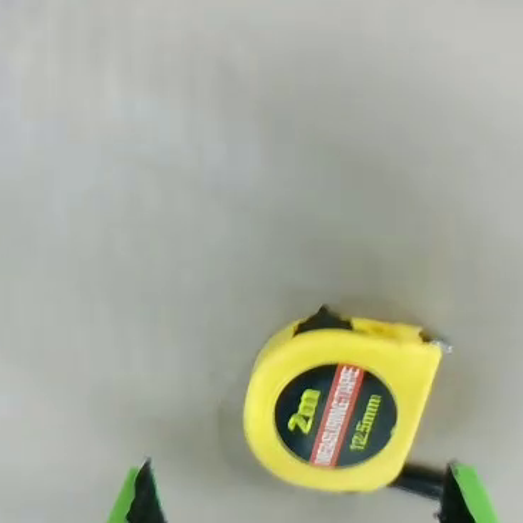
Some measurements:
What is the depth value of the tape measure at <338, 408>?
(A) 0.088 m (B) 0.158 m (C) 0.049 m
(B) 0.158 m
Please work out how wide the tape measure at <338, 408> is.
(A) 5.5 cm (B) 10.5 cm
(A) 5.5 cm
